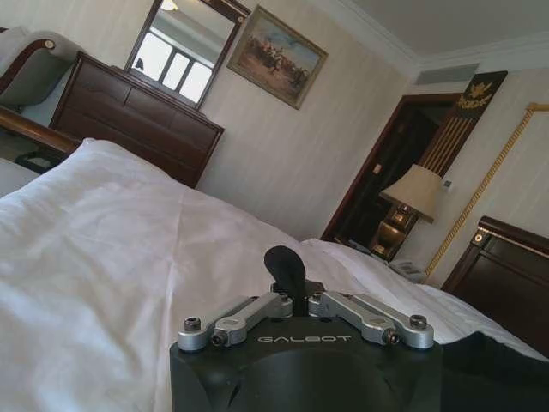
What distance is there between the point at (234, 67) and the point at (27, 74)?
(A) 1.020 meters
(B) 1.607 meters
B
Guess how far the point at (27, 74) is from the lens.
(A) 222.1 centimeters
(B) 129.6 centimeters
A
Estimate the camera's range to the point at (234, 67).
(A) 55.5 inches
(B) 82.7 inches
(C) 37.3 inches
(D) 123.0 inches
D
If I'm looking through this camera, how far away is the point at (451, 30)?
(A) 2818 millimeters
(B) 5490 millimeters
A
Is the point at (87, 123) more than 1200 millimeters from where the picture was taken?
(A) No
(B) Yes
B
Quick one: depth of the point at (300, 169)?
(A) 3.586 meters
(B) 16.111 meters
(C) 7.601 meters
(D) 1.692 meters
A
